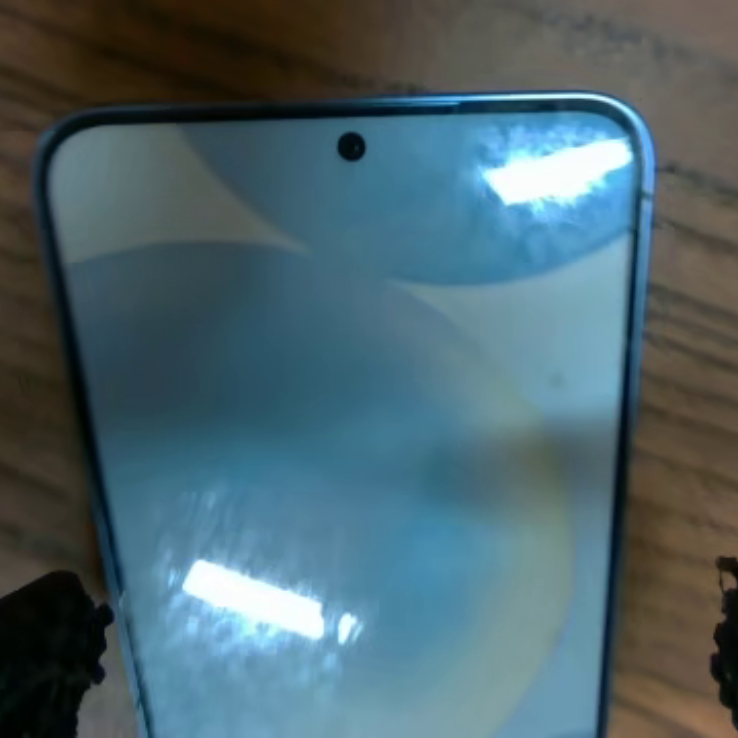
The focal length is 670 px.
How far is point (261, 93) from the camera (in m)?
0.085
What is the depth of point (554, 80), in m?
0.089
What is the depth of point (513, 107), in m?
0.082
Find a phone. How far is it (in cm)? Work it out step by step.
Pixel: (351, 275)
Edge pixels: (80, 415), (632, 415)
Size in pixels = 632 − 80 = 552 px
Real size ≈ 7.7 cm
Distance from the camera = focal length × real size ÷ size in pixels = 670 × 7.7 ÷ 552 = 9.3 cm
